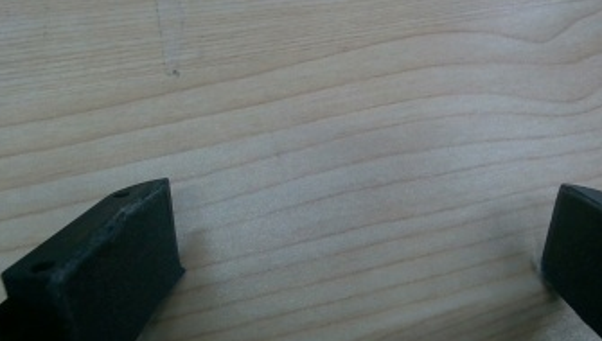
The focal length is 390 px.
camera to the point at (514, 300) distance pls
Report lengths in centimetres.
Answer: 9.2 cm
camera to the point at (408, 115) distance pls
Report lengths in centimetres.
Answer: 11.8 cm
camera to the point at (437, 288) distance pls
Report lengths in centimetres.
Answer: 9.5 cm
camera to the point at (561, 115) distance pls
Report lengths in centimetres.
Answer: 11.6 cm
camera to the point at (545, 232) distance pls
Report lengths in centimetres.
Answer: 10.0 cm
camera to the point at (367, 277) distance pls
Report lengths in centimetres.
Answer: 9.7 cm
